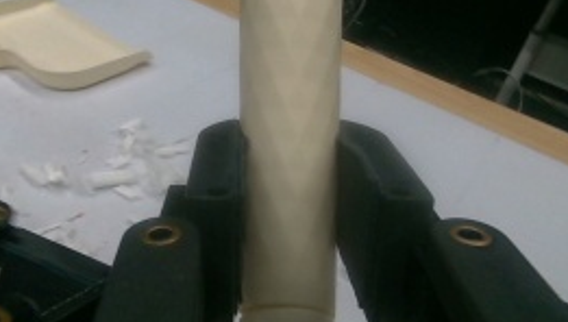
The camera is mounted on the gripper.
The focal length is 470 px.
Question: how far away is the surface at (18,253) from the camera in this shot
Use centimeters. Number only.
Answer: 11.0

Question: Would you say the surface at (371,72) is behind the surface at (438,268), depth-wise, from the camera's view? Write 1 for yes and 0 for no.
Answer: 1

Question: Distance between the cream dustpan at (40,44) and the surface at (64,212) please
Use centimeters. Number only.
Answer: 22.9

